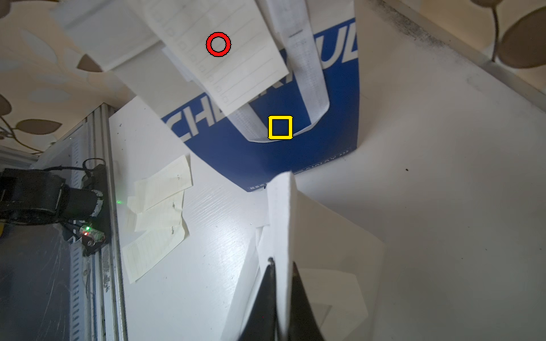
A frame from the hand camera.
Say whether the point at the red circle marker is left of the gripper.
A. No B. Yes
B.
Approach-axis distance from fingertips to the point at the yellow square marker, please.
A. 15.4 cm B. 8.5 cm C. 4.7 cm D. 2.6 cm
A.
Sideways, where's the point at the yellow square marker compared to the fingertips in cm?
Right 0.2 cm.
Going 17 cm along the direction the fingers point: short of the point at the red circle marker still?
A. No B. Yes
A.
